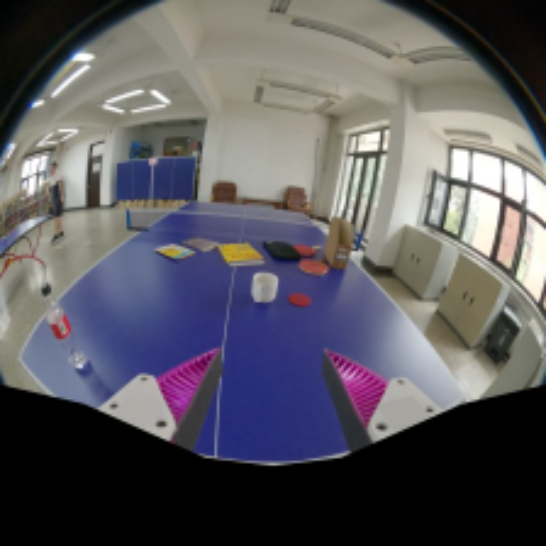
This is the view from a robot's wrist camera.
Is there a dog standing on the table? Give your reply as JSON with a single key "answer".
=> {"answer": "no"}
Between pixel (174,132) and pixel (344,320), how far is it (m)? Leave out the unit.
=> 9.50
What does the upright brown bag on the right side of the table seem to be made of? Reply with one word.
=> Paper
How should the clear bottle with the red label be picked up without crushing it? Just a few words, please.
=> Grip its sides gently
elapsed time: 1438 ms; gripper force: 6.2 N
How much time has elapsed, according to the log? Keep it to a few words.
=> 1438 ms
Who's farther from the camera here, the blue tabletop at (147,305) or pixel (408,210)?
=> pixel (408,210)
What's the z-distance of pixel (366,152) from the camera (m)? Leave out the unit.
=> 4.30
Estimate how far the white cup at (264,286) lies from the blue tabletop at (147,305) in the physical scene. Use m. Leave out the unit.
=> 0.42
